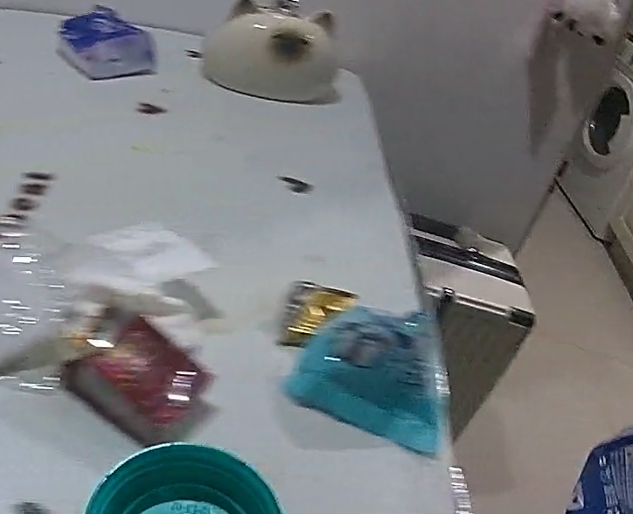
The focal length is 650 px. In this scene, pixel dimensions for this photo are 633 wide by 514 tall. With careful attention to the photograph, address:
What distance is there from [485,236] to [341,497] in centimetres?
89.4

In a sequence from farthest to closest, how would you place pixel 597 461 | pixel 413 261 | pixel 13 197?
pixel 413 261 → pixel 13 197 → pixel 597 461

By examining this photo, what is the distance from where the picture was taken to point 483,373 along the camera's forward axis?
42.05 inches

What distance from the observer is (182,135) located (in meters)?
0.678

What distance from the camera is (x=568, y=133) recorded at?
1.072m

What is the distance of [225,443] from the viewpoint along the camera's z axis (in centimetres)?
37.5

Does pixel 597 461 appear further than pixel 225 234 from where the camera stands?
No

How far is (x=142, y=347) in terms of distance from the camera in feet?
1.233

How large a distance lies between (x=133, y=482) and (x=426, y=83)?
0.973m

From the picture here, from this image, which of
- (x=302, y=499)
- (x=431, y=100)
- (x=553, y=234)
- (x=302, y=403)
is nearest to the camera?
(x=302, y=499)

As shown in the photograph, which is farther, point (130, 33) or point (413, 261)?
point (130, 33)

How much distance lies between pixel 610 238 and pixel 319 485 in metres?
2.641

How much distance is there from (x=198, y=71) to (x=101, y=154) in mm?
286

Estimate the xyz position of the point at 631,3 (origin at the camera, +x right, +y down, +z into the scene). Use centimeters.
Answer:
(53.6, -43.8, 94.1)

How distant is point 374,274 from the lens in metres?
0.569

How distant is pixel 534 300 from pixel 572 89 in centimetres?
121.6

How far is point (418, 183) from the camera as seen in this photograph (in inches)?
44.46

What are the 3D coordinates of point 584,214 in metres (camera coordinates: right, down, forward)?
(1.231, -0.236, 2.816)

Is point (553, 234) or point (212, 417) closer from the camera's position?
point (212, 417)

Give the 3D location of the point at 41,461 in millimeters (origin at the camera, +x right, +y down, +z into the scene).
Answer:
(-151, 111, 324)

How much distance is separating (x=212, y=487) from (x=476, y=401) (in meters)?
1.036

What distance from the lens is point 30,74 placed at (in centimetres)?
72.3

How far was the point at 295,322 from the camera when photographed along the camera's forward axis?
464 millimetres
